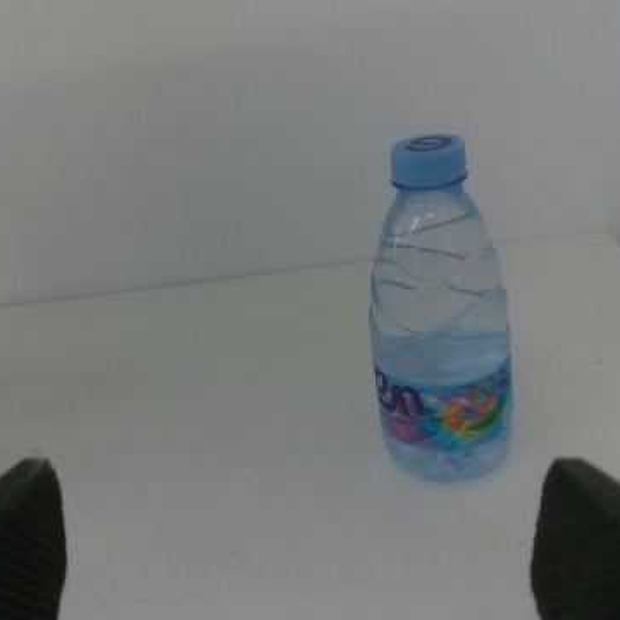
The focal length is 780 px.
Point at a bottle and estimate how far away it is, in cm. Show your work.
Position in the image: (440, 328)
Edges: (431, 136), (446, 479)
Apparent size = sqrt((446 - 431)^2 + (479 - 136)^2) = 343 px
True size ≈ 16.0 cm
Distance from the camera = focal length * true size / apparent size = 780 * 16.0 / 343 = 36.4 cm
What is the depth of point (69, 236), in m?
0.639
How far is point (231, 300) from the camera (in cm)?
59.6
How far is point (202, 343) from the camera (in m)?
0.543
